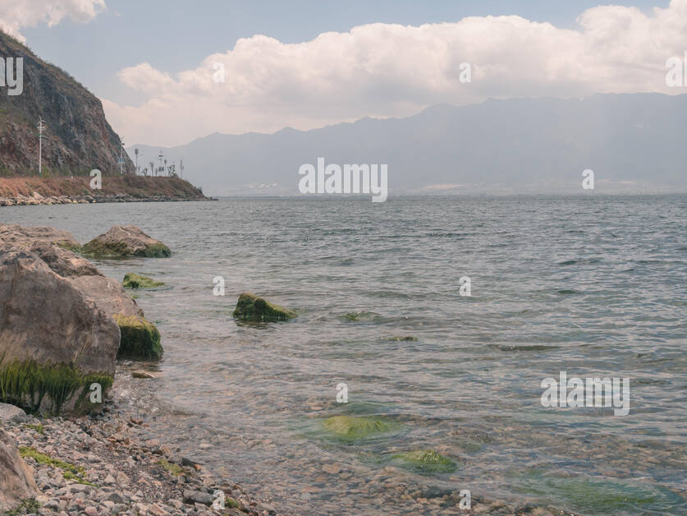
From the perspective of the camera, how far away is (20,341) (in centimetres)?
1017

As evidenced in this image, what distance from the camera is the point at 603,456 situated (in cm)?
937

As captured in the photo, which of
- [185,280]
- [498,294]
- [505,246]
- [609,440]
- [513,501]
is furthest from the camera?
[505,246]

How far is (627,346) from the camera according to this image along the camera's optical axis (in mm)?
15897

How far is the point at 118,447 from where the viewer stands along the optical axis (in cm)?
922

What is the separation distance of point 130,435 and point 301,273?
2220cm

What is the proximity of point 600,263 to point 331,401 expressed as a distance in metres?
26.0

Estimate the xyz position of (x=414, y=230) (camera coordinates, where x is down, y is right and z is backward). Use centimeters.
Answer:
(-285, 723, -6658)

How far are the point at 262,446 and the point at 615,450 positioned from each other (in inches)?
202

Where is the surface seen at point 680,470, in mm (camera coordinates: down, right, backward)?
(2817, 4496, -8863)

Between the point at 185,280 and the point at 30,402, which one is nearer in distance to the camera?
the point at 30,402

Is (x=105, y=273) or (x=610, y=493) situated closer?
(x=610, y=493)

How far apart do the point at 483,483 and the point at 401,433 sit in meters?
2.10

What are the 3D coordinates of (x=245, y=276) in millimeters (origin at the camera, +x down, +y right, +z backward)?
(867, -4723, -31327)

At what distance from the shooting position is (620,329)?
17.9 meters

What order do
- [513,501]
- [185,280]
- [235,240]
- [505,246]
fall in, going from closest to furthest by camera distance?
[513,501], [185,280], [505,246], [235,240]

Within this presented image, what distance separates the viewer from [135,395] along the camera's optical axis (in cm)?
1229

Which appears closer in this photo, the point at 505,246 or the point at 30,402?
the point at 30,402

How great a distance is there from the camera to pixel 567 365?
47.1ft

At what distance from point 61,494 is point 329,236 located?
5210cm

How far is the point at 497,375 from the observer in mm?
13549

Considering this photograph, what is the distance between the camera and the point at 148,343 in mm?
14876

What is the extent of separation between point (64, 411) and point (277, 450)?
3507mm
